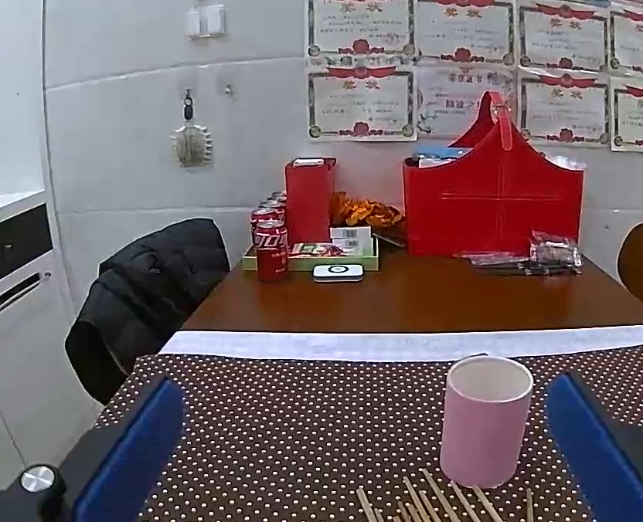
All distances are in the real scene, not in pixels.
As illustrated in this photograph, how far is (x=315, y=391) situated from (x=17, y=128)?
1.306 meters

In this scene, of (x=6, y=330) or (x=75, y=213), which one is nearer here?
(x=6, y=330)

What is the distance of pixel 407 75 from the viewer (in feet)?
3.685

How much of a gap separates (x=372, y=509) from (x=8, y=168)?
1.488 m

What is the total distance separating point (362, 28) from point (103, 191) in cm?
87.1

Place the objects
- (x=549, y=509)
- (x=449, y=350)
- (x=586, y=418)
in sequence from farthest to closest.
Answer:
(x=449, y=350), (x=549, y=509), (x=586, y=418)

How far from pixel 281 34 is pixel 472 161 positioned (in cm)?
58.6

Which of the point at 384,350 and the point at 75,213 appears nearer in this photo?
the point at 384,350

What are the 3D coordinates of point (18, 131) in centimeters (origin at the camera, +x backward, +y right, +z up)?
(-125.4, -97.4, 39.8)

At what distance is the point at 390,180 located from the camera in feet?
3.987

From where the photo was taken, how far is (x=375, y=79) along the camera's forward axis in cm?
113.5

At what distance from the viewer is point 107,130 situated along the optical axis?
125.2cm

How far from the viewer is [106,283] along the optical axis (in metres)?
0.768

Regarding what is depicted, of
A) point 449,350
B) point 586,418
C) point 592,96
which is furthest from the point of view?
point 592,96

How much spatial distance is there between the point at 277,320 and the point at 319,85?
2.156ft

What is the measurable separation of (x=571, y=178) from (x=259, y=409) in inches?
33.03

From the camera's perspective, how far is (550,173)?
3.144 ft

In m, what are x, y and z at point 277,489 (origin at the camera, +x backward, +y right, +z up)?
(-0.427, -0.046, -0.223)

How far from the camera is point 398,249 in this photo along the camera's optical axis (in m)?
1.122

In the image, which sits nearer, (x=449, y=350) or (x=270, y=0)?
(x=449, y=350)

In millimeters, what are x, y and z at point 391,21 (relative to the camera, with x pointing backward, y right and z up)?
(-1082, 167, 603)

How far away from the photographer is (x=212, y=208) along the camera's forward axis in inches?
50.85

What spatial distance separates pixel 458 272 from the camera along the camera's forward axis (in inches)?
37.83
